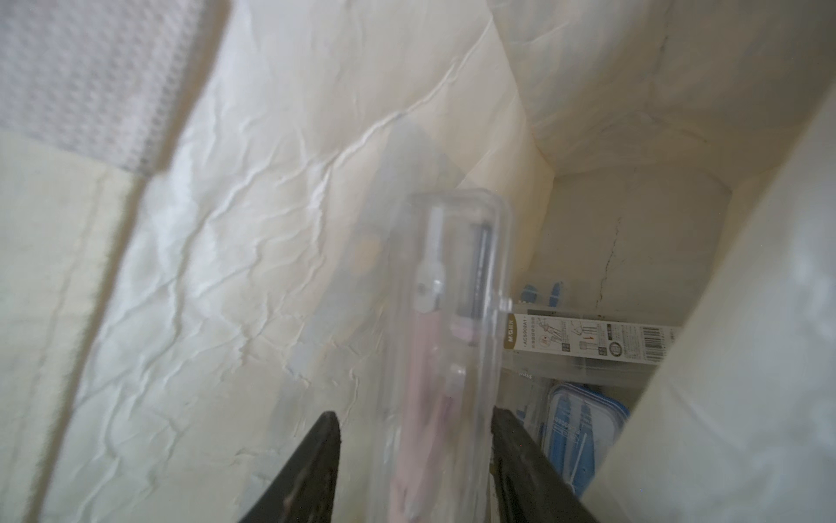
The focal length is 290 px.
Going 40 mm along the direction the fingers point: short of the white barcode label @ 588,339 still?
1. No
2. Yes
2
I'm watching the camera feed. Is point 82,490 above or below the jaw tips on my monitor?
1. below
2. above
1
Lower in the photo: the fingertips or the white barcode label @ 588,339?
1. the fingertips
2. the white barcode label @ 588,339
1
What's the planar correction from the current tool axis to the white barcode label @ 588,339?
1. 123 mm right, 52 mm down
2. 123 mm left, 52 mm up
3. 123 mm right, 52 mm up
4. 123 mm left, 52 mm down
1
